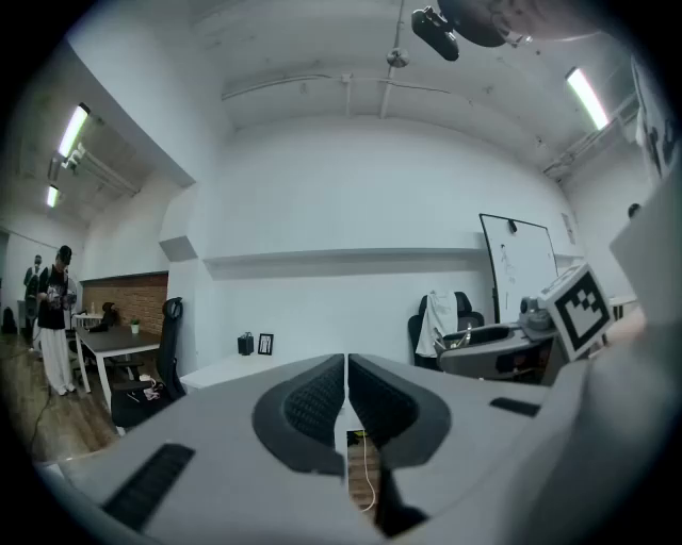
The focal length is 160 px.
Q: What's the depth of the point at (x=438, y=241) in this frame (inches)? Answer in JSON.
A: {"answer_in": 42.1}
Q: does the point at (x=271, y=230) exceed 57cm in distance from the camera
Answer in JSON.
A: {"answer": true}
